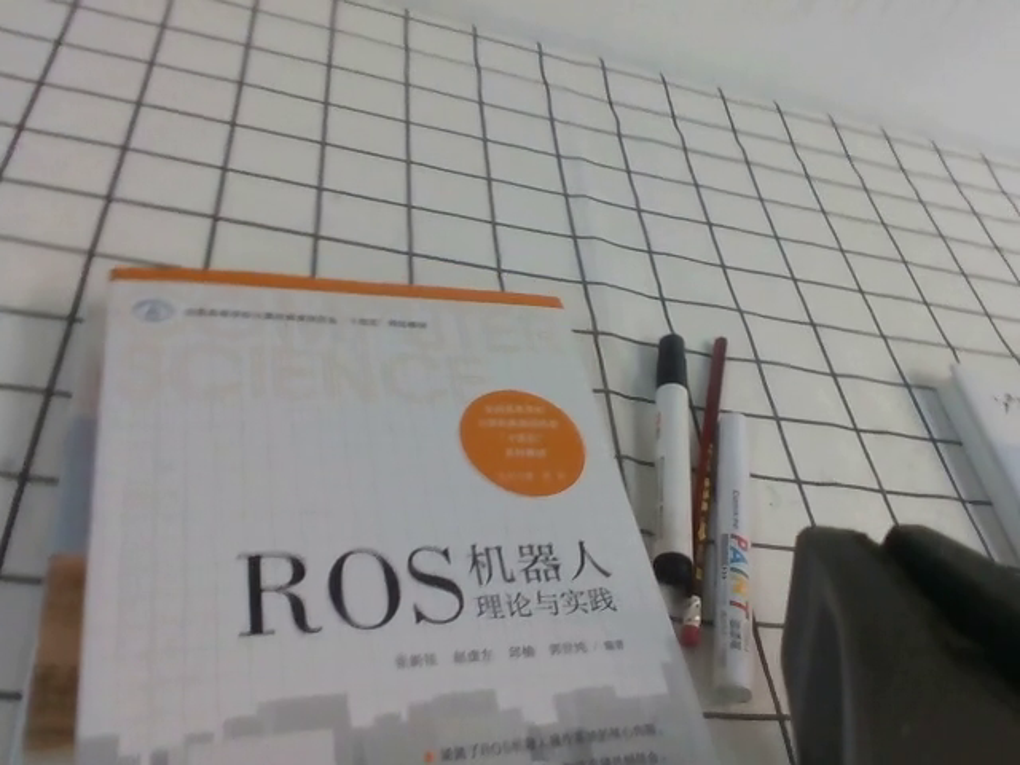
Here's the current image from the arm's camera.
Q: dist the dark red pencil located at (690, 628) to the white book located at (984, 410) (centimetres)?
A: Close to 24.2 centimeters.
